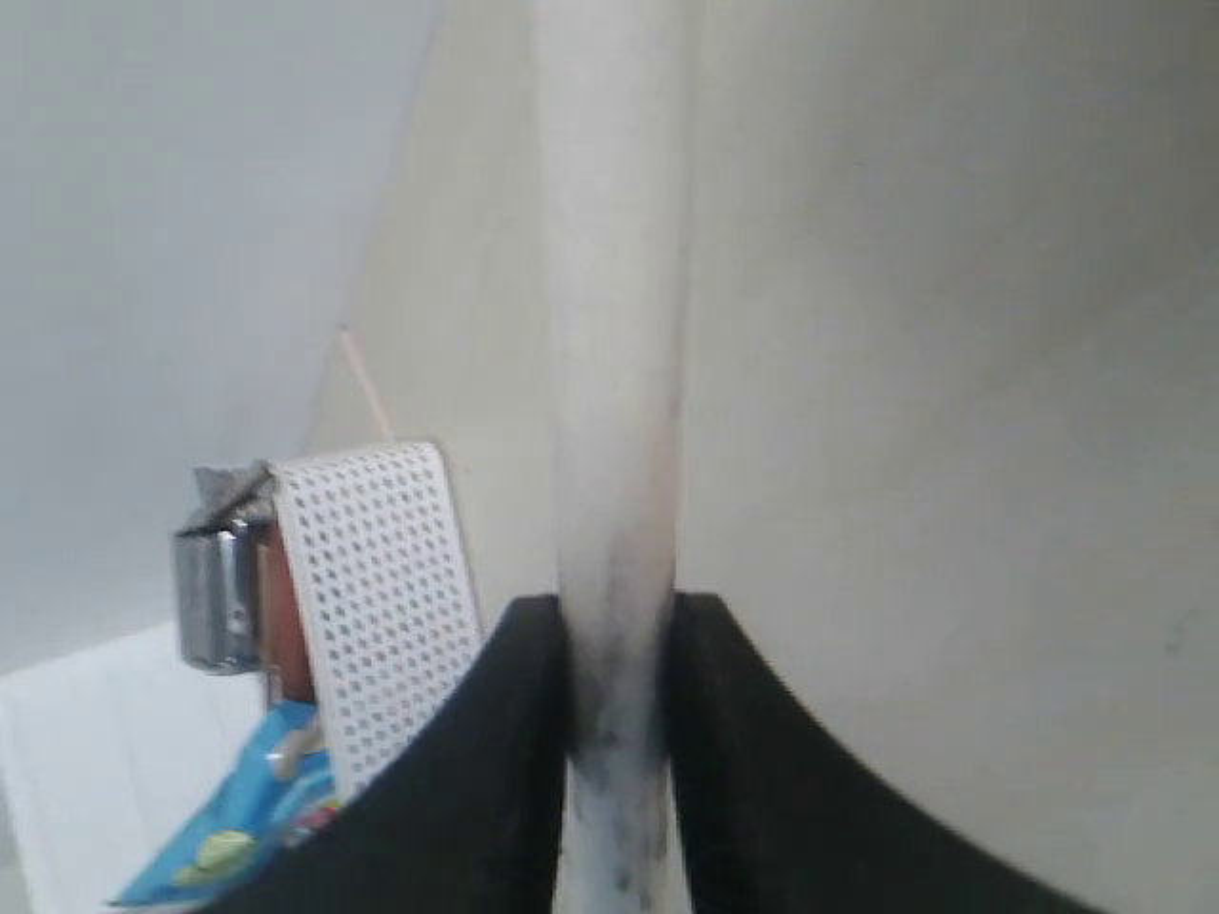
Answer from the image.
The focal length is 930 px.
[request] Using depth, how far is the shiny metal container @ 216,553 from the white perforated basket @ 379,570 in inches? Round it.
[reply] 4 inches
